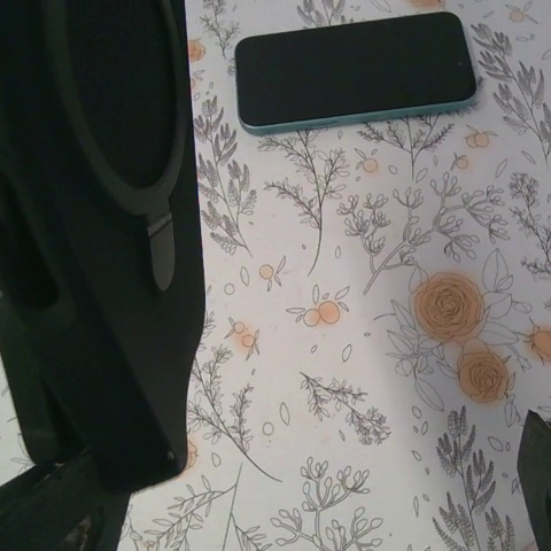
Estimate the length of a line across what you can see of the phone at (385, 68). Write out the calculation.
Actual span ≈ 14.5 cm
Edges: (238, 88), (469, 58)
Span in the image = √((469 − 238)² + (88 − 58)²) = 233 px
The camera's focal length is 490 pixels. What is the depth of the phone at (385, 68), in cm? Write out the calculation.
Distance = focal length × actual span / span in the image = 490 × 14.5 / 233 = 30.5 cm
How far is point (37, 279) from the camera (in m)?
0.071
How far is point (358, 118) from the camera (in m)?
0.302
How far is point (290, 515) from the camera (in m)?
0.243
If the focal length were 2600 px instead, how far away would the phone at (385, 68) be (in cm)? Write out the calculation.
Distance = focal length × actual span / span in the image = 2600 × 14.5 / 233 = 161.8 cm
